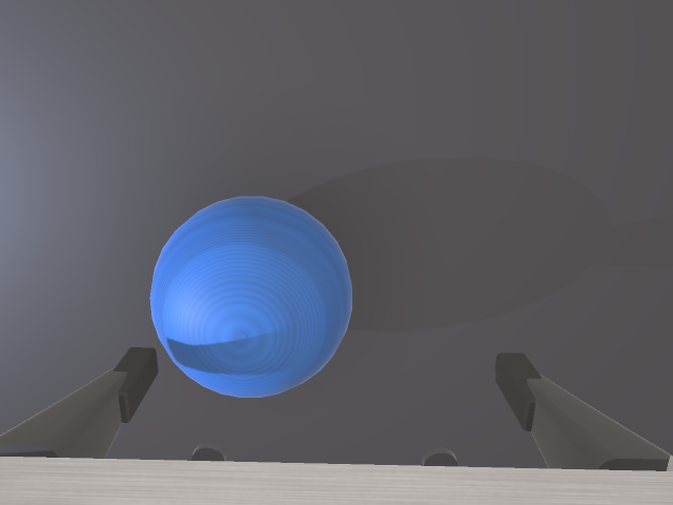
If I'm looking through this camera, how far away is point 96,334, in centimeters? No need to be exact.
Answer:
Somewhere near 18cm.
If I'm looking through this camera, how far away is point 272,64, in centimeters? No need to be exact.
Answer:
Somewhere near 16cm.
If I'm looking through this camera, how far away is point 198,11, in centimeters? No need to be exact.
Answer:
Somewhere near 15cm.
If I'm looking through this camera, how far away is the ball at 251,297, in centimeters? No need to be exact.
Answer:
Somewhere near 12cm.
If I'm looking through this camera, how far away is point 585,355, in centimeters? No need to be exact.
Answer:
Somewhere near 19cm.
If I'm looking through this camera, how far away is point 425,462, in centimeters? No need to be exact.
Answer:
Somewhere near 8cm.
